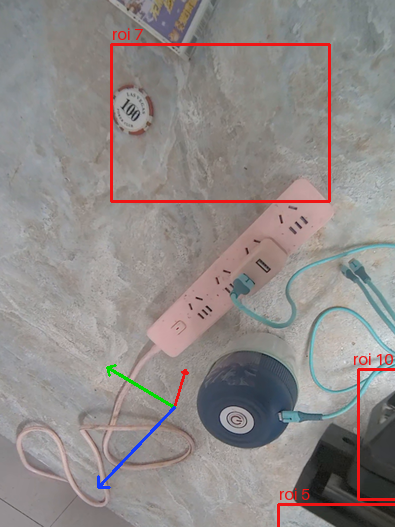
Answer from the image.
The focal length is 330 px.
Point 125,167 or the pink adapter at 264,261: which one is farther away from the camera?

Point 125,167 sits farther back.

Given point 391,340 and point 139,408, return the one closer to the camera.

It's point 391,340.

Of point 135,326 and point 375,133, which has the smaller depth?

Point 375,133, I think.

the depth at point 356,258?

Maybe 12.8 inches.

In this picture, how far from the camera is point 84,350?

Roughly 18.3 inches from the viewpoint.

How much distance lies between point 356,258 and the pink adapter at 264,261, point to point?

The distance is about 4.2 inches.

